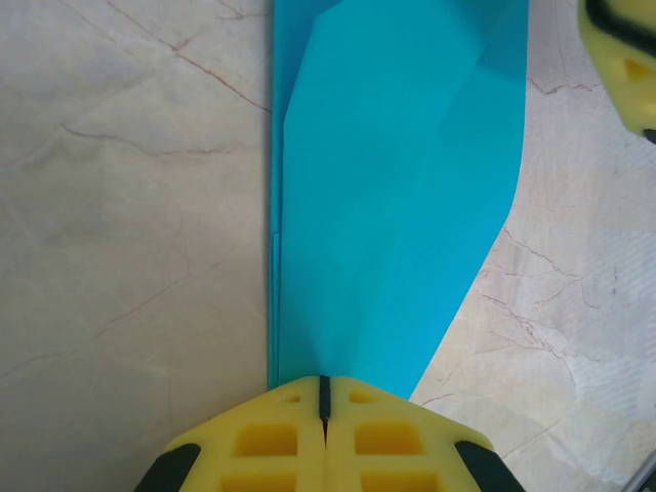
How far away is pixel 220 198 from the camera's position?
7.5cm

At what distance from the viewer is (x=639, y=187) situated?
219 millimetres

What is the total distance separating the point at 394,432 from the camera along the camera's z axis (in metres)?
0.07

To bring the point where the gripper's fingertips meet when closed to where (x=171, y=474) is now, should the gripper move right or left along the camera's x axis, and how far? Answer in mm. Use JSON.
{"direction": "left", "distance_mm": 22}

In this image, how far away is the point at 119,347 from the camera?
0.07 meters

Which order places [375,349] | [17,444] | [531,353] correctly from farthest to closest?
[531,353], [375,349], [17,444]

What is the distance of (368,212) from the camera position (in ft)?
0.32

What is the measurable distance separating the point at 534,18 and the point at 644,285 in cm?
20.3

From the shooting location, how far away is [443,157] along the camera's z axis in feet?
0.36

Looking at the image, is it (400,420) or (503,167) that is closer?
(400,420)

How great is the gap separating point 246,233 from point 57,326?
0.113 feet

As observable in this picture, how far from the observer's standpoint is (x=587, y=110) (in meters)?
0.17

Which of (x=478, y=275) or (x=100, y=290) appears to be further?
(x=478, y=275)

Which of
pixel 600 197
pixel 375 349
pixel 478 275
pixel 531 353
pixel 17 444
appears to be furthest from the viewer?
pixel 600 197

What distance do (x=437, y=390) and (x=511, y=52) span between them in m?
0.11

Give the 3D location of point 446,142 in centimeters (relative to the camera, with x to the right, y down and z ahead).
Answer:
(3.4, -2.9, 11.1)

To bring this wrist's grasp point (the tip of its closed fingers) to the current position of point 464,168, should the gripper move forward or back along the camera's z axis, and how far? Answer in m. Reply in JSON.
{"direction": "forward", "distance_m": 0.025}

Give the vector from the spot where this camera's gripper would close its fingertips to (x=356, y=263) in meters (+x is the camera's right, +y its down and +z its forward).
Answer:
(0.007, -0.031, 0.004)

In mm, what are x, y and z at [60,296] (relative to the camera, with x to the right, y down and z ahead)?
(-40, 8, 61)

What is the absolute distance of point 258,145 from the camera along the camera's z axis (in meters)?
0.08

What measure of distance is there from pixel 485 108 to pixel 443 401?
9.2 centimetres

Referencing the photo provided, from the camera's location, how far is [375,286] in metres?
0.10

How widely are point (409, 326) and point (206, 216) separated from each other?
0.215 feet

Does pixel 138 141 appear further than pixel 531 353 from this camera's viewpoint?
No

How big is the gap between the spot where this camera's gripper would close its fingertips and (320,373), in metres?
0.006

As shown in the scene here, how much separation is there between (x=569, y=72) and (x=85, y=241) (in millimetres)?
172

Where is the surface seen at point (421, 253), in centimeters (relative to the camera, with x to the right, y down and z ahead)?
(2.7, 0.2, 11.1)
